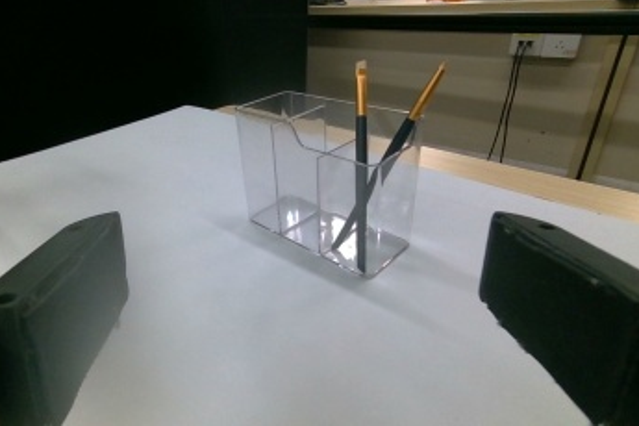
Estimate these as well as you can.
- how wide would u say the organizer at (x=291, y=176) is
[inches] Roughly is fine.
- About 5 inches, judging by the image.
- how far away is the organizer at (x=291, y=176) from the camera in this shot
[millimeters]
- It's 289 millimeters away.
